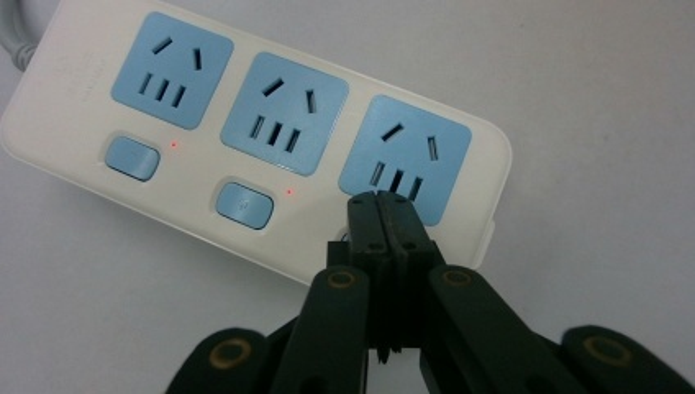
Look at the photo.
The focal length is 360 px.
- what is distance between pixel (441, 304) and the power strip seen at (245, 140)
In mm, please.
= 82
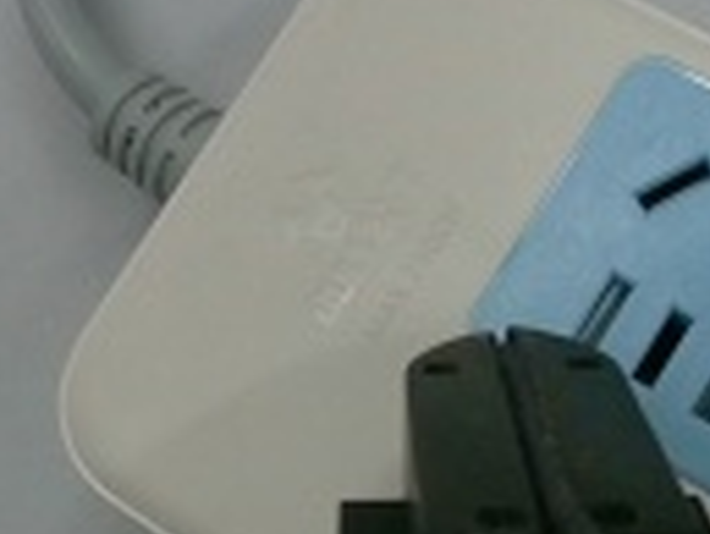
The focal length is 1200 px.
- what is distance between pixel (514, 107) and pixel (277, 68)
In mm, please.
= 25
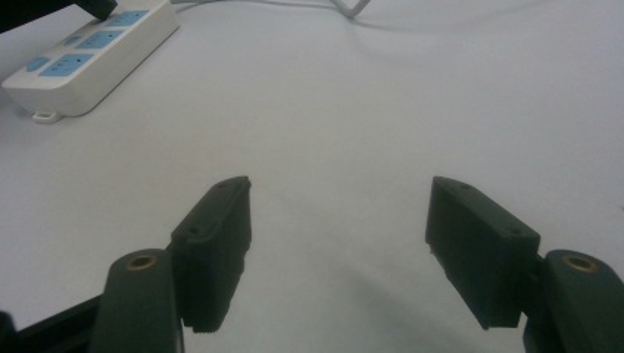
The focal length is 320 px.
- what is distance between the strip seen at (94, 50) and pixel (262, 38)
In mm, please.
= 141
